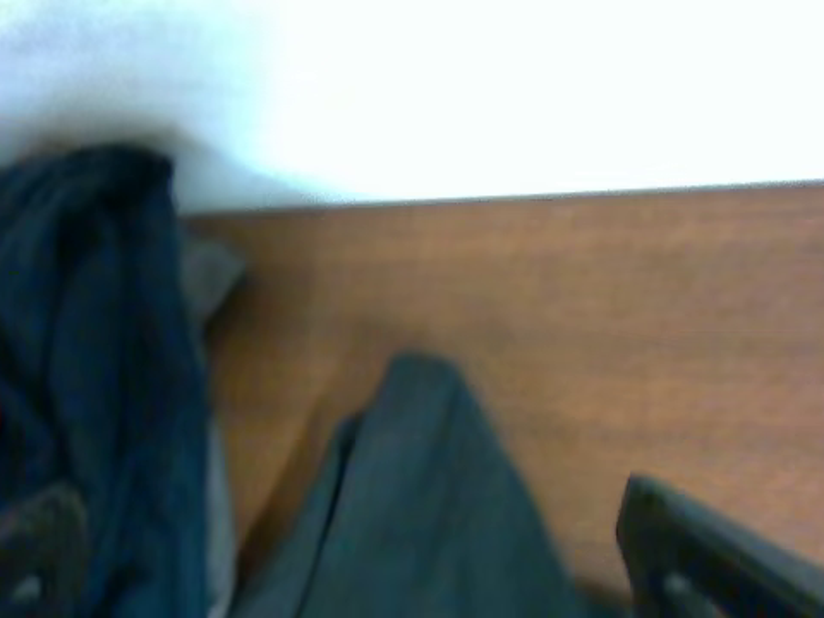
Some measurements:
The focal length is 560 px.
- Lateral offset, tool tip to the dark cloth at (78,328), in centimetres? No need to be exact.
- 10 cm left
- Range to the dark cloth at (78,328), in centimetres? No need to be exact.
- 21 cm
